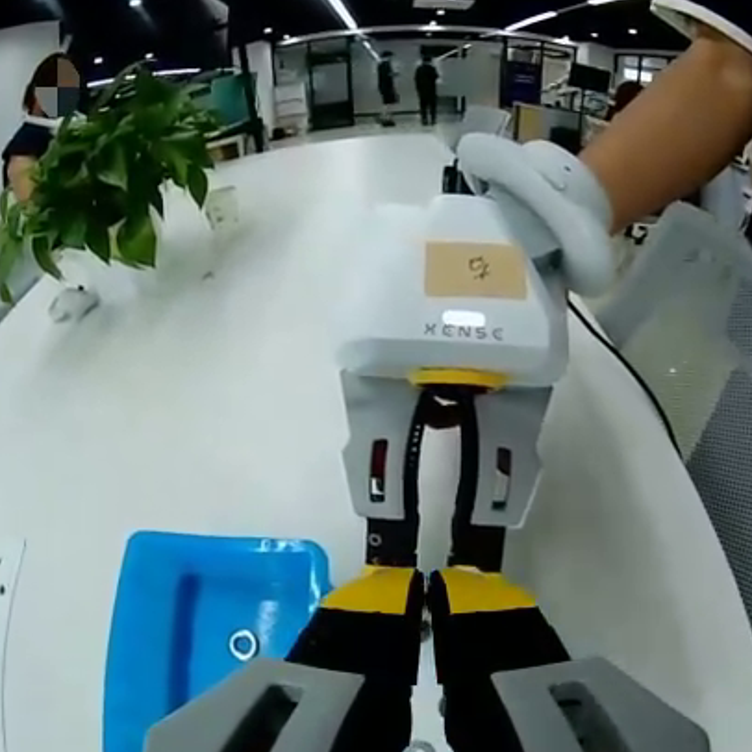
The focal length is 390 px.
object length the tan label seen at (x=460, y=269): 2.5cm
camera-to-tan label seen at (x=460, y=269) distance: 9.4cm
